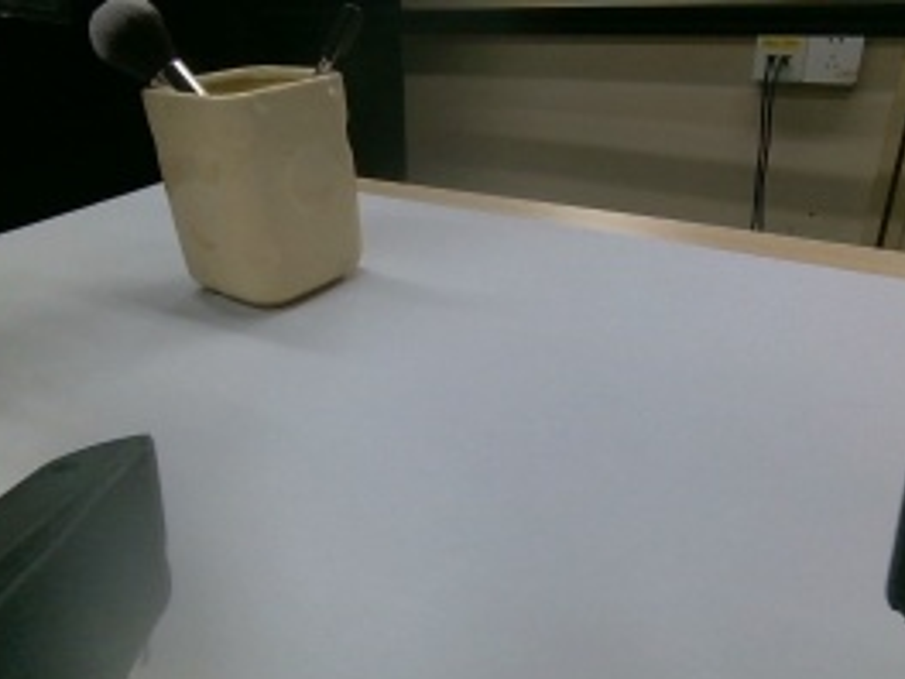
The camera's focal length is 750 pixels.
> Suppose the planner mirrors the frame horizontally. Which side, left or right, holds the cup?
right
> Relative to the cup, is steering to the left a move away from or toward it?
toward
